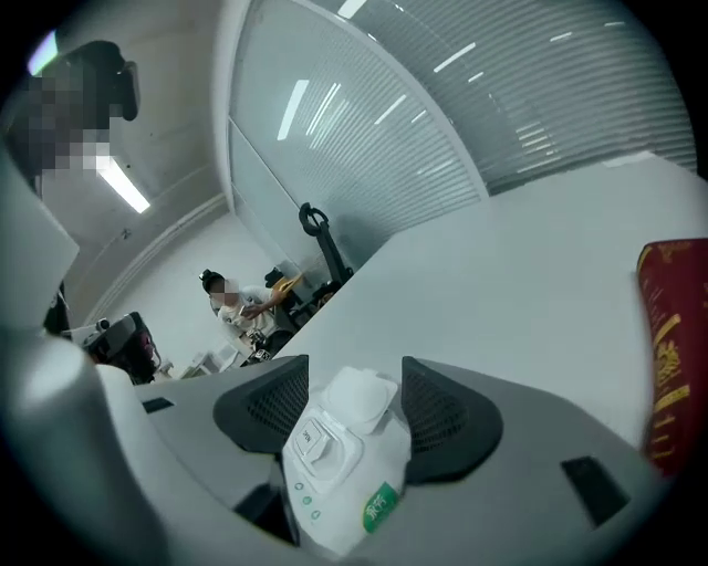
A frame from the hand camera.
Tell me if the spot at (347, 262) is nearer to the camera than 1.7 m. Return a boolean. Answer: True
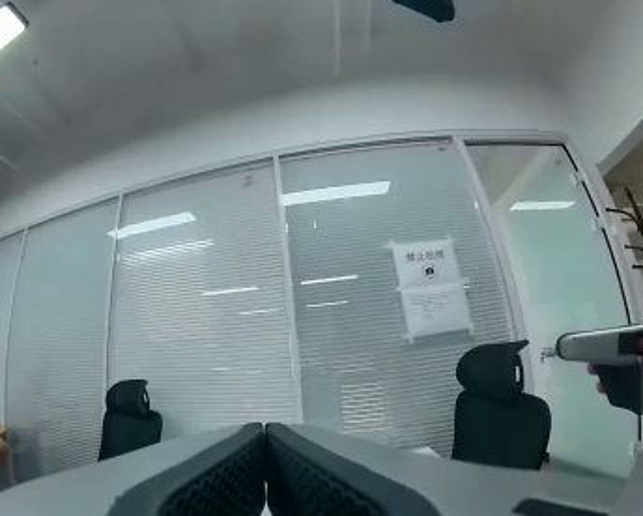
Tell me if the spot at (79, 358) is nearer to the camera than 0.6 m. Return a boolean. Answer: False
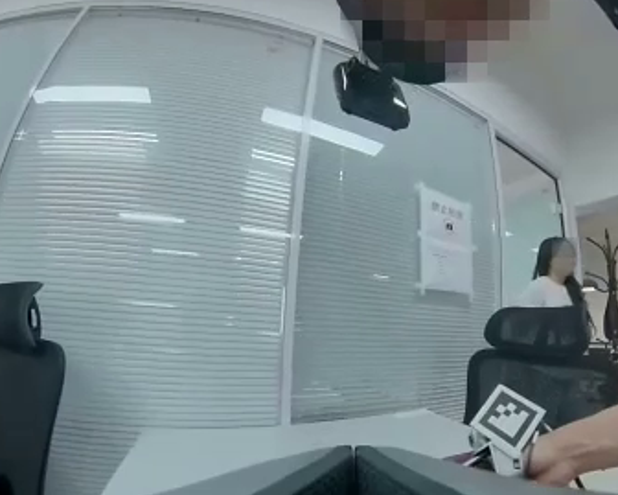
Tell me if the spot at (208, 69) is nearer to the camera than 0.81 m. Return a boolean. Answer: False
